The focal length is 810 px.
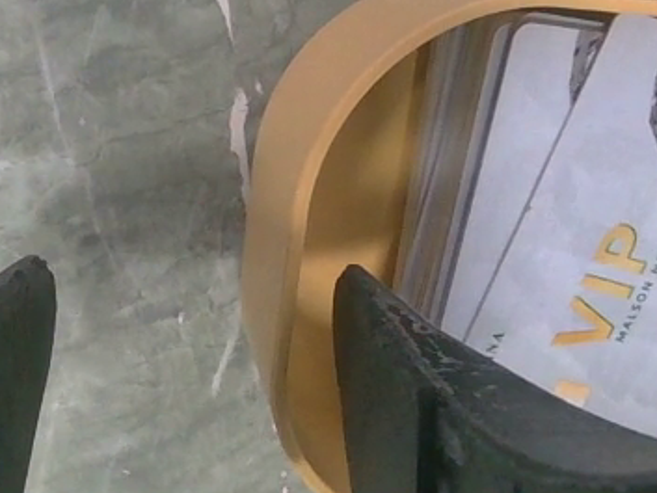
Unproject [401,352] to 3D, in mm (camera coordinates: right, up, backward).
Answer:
(8, -13, -100)

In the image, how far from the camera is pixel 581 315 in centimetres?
16.3

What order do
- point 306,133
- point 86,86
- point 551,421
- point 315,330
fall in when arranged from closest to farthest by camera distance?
point 551,421 < point 306,133 < point 86,86 < point 315,330

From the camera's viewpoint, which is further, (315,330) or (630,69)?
(315,330)

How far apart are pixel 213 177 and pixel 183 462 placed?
71mm

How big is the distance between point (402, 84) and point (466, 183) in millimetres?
29

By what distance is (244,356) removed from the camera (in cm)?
18.3

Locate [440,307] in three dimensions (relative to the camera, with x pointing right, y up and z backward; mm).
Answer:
(20, -11, -155)

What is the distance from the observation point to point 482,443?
2.80 inches

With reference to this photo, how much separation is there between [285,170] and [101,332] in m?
0.066

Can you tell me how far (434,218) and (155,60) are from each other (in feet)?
0.201

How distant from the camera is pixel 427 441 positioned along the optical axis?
8.4cm

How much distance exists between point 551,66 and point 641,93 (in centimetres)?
1.9

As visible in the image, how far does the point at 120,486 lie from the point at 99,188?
0.074 m

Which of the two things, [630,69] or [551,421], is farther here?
[630,69]

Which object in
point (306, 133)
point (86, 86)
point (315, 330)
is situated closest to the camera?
point (306, 133)

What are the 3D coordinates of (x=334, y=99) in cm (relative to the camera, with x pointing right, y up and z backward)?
(0.1, 2.2, -12.2)

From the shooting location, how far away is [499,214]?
149mm

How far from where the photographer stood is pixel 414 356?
10.0 cm

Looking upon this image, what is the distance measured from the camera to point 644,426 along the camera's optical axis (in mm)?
179

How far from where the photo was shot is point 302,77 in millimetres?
142

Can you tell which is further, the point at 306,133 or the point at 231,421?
the point at 231,421

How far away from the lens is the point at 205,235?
0.169 meters
